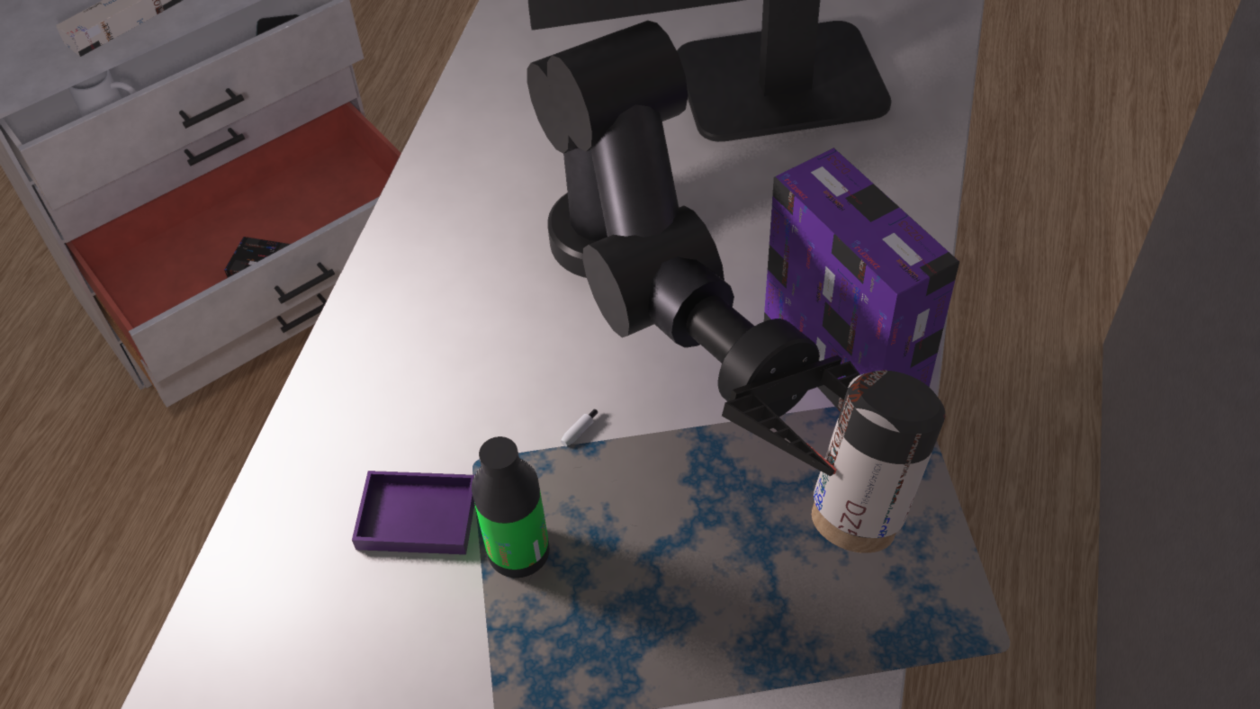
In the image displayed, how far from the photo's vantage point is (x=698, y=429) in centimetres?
117.4

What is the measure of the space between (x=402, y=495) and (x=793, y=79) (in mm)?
645

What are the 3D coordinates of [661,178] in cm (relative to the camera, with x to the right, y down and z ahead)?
(2.6, -14.8, 108.0)

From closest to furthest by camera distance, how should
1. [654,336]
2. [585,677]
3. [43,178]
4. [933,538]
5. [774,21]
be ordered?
1. [585,677]
2. [933,538]
3. [654,336]
4. [774,21]
5. [43,178]

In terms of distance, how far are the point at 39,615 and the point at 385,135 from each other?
1231 millimetres

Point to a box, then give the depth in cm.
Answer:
(856, 271), 103.7 cm

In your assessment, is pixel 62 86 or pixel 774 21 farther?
pixel 62 86

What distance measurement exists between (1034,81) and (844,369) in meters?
2.063

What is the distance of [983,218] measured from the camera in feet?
8.546

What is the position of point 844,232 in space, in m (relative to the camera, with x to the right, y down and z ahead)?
(0.174, -0.099, 1.043)

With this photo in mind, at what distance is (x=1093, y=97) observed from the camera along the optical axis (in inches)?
110.92

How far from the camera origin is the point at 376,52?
9.861 feet

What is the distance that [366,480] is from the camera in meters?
1.134

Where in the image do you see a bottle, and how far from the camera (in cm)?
[509,509], 100.4 cm

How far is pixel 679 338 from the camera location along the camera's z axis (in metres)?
1.059

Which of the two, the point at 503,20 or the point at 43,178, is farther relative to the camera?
the point at 43,178

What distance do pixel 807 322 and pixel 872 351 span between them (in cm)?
9.5

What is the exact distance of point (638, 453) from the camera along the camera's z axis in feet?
3.809

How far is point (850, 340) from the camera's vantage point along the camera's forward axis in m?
1.099
